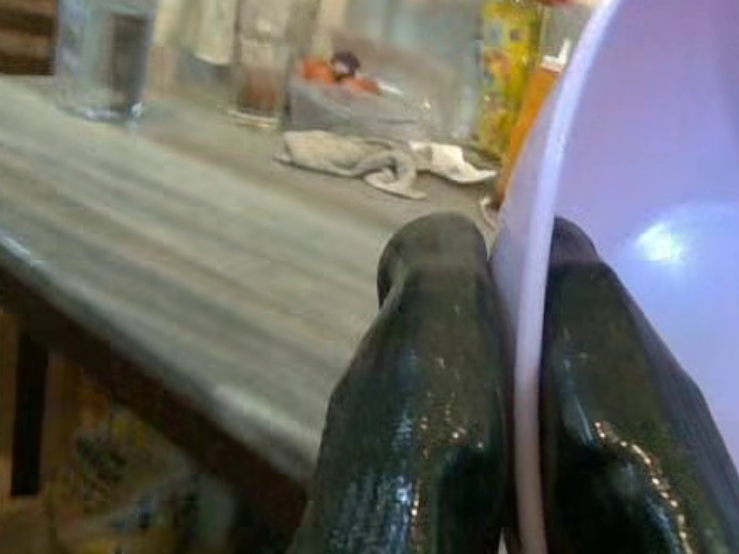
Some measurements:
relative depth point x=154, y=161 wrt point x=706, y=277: 20.8 inches
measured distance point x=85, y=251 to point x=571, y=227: 16.4 inches
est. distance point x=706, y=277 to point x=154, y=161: 23.7 inches
